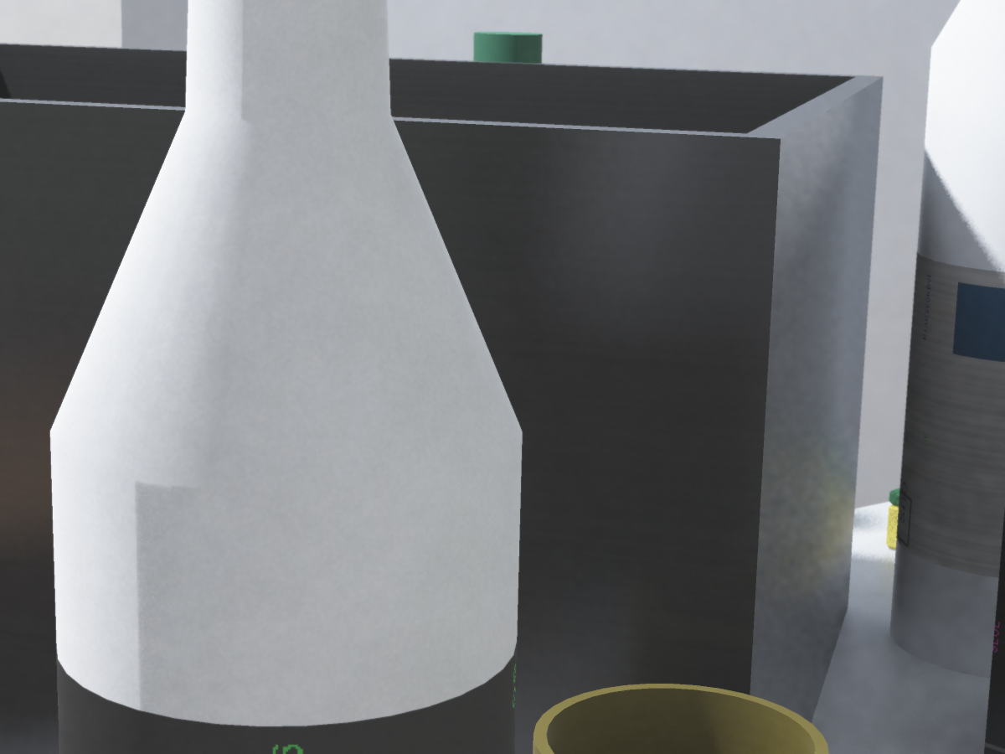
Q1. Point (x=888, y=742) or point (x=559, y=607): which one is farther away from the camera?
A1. point (x=888, y=742)

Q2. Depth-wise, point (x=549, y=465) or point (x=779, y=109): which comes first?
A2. point (x=549, y=465)

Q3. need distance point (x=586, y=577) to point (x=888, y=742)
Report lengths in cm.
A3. 21 cm

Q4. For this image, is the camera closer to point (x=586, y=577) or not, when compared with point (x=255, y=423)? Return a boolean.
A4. false

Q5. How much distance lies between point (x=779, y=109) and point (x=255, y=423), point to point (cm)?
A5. 50 cm

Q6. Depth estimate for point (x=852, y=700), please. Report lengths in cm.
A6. 68 cm

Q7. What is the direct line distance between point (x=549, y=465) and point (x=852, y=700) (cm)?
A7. 25 cm

